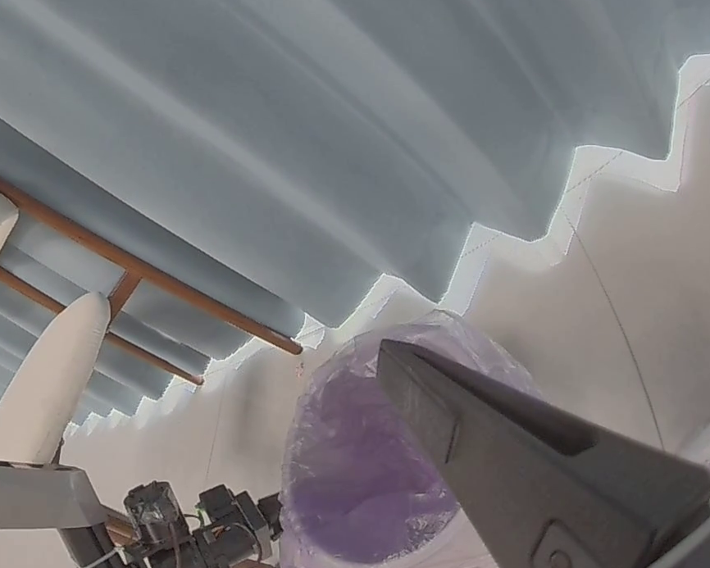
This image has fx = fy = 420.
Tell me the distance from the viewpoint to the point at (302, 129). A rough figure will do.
Looks like 50 cm.
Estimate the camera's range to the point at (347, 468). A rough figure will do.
It's about 44 cm away.
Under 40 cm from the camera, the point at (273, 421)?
No
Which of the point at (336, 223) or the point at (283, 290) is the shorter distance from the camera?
The point at (336, 223), by the look of it.
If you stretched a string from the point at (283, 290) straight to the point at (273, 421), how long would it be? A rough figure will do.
About 29 cm apart.
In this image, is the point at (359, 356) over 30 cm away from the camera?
Yes
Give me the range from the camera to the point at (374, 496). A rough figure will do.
It's 41 cm away.
